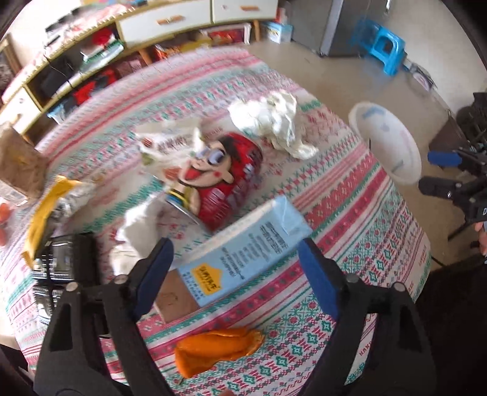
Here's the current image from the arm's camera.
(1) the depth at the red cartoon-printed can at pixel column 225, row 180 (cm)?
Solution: Approximately 14.0 cm.
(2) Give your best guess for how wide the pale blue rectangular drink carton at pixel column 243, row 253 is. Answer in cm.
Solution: Approximately 3.7 cm.
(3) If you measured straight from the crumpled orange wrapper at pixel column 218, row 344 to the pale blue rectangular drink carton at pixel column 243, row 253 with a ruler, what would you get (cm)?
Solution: Approximately 8.2 cm.
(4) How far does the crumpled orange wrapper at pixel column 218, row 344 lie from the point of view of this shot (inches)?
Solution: Approximately 4.3 in.
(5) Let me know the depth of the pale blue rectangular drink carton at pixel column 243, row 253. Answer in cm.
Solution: Approximately 11.1 cm.
